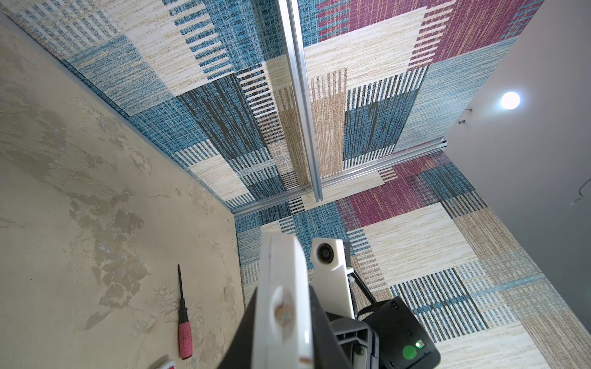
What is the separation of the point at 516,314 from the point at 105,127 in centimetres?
112.9

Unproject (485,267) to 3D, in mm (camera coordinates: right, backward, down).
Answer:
(653, -664, 271)

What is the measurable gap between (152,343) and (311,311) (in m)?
0.422

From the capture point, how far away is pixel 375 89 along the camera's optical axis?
0.566 meters

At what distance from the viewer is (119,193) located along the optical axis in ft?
1.213

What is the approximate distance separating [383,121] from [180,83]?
60.2 centimetres

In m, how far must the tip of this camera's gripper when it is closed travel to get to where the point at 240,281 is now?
0.759

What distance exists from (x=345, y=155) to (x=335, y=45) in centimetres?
42.3

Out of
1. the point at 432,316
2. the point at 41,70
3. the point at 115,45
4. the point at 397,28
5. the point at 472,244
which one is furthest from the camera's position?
the point at 472,244

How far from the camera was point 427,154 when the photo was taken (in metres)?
0.879

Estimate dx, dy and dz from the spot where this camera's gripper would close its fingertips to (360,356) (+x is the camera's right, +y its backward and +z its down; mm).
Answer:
(66, -80, 90)

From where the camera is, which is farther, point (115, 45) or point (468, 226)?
point (468, 226)

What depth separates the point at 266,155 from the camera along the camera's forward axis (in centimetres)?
70.4

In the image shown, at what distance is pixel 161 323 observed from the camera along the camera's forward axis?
37.6 cm

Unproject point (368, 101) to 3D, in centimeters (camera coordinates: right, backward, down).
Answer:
(24.6, -59.6, -20.9)

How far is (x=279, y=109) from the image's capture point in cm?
56.0

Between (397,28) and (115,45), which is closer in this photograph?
(115,45)

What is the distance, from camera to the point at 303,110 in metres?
0.480

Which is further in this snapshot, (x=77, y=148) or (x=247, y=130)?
(x=247, y=130)

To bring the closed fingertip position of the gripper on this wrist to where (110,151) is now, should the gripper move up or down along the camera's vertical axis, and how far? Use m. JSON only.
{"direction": "up", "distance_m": 0.097}

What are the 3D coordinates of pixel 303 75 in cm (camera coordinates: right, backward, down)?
(3.9, -41.3, -19.3)

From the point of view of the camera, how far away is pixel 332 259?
23.0 cm

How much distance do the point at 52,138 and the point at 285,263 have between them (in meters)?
0.398

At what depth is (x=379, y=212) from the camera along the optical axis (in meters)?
0.818

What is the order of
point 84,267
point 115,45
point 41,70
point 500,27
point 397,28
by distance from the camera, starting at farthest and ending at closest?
point 500,27
point 397,28
point 115,45
point 41,70
point 84,267

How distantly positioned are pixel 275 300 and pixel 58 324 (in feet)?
1.095

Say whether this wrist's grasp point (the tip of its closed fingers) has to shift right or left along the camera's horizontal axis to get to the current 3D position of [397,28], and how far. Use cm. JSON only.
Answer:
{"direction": "right", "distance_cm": 24.4}
